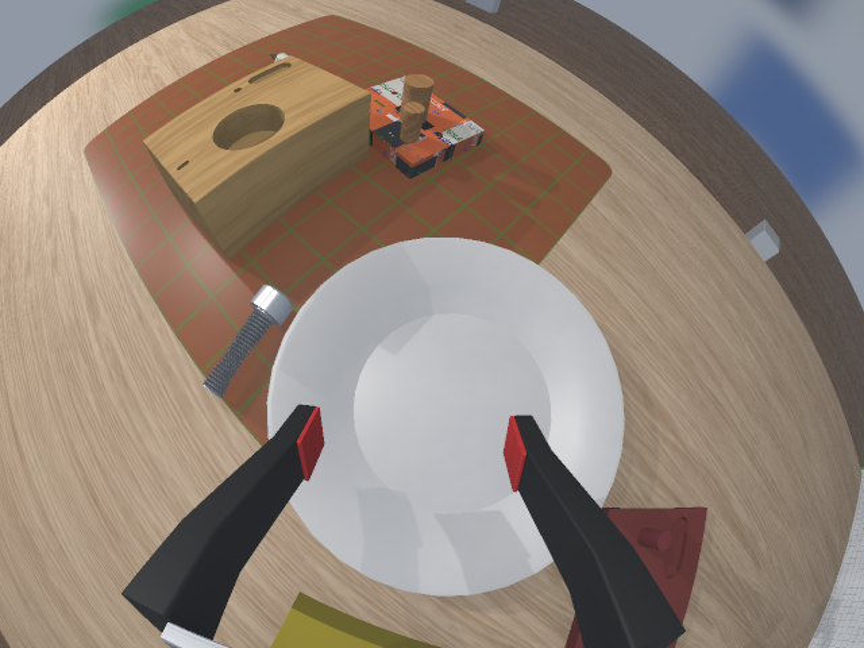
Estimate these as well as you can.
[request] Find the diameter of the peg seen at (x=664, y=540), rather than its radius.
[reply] About 1.4 cm.
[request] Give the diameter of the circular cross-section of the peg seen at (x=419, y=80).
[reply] About 2.5 cm.
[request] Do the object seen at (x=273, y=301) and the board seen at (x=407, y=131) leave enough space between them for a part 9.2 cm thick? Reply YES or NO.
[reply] YES.
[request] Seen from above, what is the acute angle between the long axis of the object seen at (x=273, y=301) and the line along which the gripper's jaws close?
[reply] About 63°.
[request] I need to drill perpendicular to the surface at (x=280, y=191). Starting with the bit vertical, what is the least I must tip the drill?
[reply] About 90°.
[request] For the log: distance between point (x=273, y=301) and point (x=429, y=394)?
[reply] About 11.0 cm.
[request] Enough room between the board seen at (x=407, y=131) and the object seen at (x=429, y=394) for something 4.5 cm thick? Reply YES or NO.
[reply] YES.
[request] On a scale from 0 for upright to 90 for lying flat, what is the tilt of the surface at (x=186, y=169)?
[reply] About 87°.
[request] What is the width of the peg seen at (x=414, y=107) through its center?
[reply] About 1.7 cm.
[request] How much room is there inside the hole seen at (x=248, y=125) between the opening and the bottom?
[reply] About 2.6 cm.
